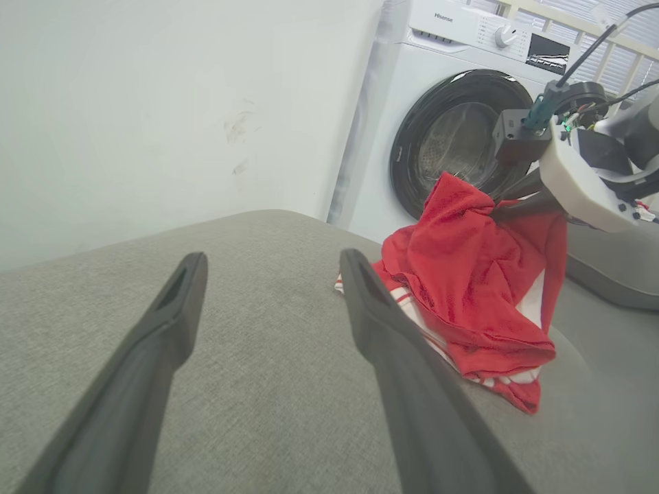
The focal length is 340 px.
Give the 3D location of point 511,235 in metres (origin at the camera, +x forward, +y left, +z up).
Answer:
(0.351, -0.178, 0.012)

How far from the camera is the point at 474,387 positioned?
0.290 metres

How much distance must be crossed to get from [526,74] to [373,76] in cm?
46.8

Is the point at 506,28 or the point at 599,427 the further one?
the point at 506,28

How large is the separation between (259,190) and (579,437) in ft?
2.395

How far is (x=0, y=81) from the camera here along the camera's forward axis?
33.2 cm

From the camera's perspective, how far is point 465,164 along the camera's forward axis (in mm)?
1178

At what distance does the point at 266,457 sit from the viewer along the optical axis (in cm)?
17.9

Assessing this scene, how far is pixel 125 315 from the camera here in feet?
0.794

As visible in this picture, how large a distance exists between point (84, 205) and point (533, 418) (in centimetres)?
60.4

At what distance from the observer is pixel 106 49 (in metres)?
0.419

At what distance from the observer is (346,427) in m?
0.212

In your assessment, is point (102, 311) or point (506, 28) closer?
point (102, 311)

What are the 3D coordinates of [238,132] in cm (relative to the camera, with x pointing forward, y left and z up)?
(69.7, 19.4, 24.7)

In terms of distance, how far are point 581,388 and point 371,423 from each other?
0.249 m

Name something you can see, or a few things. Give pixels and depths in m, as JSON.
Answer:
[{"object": "white wall", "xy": [93, 103], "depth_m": 0.430}, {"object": "garment", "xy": [469, 287], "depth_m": 0.337}, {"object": "white front-loading washing machine", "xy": [455, 130], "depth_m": 1.110}]

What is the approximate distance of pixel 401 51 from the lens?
944mm

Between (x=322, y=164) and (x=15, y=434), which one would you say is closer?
(x=15, y=434)
